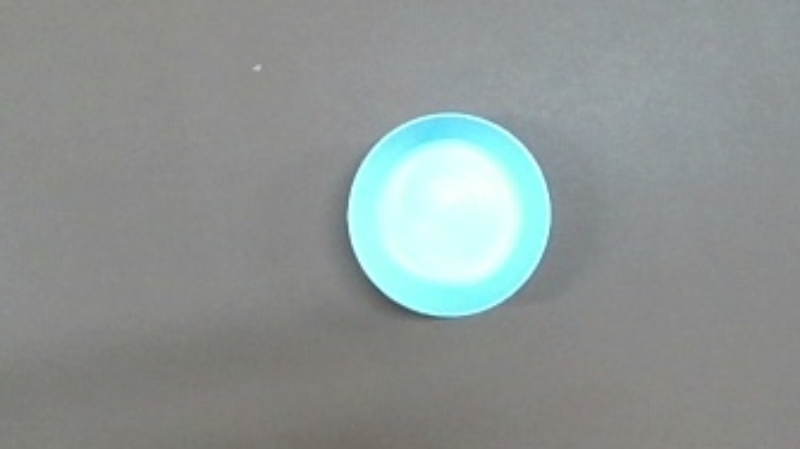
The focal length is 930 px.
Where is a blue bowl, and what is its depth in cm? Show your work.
Pixel: (452, 197)
Edge pixels: (377, 143), (519, 285)
Size in pixels = √((519 - 377)² + (285 - 143)²) = 201 px
True size ≈ 12.3 cm
Depth = focal length × true size / size in pixels = 930 × 12.3 / 201 = 56.9 cm
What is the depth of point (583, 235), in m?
0.59
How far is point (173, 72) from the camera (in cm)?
58.4
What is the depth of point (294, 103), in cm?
58.4
